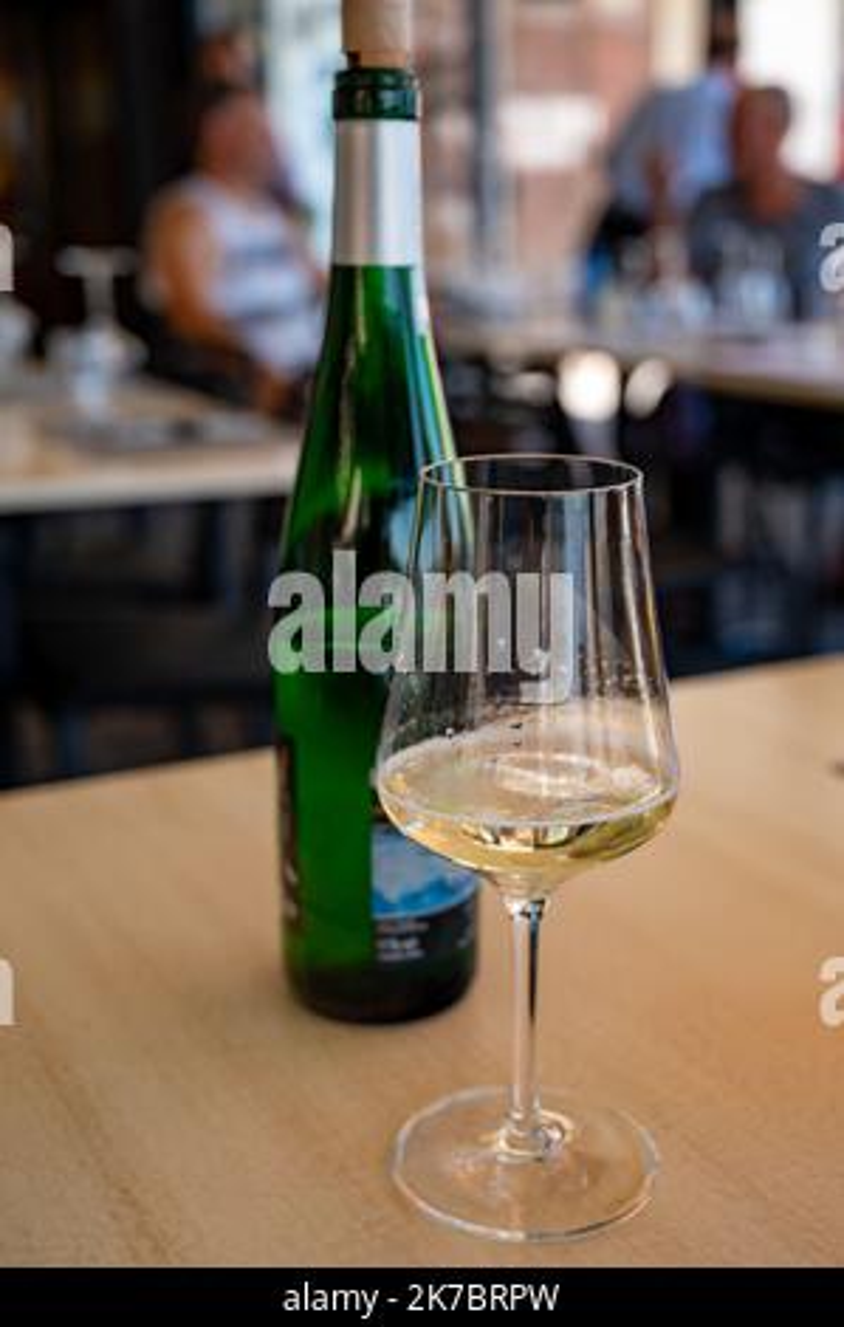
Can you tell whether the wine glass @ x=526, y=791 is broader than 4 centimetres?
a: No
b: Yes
b
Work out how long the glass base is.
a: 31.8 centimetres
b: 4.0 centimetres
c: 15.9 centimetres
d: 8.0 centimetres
d
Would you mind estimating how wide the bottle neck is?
2.6 centimetres.
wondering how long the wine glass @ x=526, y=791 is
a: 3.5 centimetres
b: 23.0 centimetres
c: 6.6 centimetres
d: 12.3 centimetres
b
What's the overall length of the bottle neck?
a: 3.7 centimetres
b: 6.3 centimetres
b
